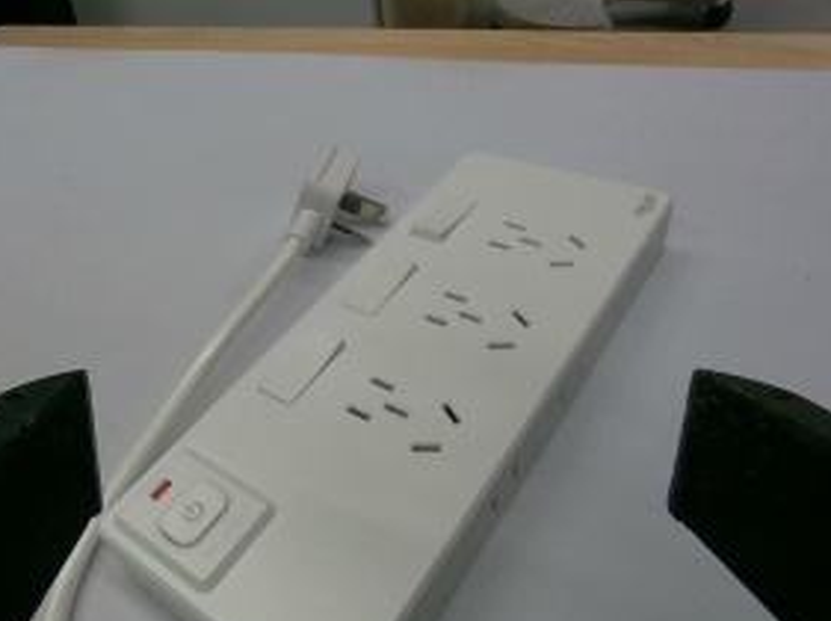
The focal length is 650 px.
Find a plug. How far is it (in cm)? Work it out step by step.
Pixel: (332, 202)
Edges: (306, 187), (370, 224)
Apparent span = sqrt((370 - 306)^2 + (224 - 187)^2) = 74 px
Physical span ≈ 3.3 cm
Depth = focal length * physical span / apparent span = 650 * 3.3 / 74 = 29.0 cm
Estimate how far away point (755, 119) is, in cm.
30.3
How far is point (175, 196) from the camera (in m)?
0.34
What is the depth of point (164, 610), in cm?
18.3
